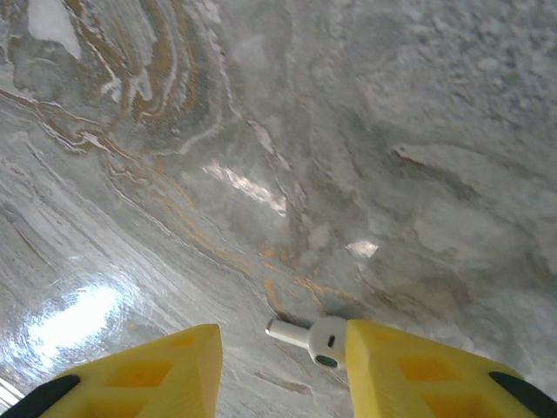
<question>how far left right up down to get on the tiny whitish plastic earbud</question>
<answer>right by 1.2 centimeters / down by 0.6 centimeters</answer>
<question>How far ahead of the fingertips is the tiny whitish plastic earbud, measured along the gripper's pointing direction?</question>
<answer>0.5 centimeters</answer>
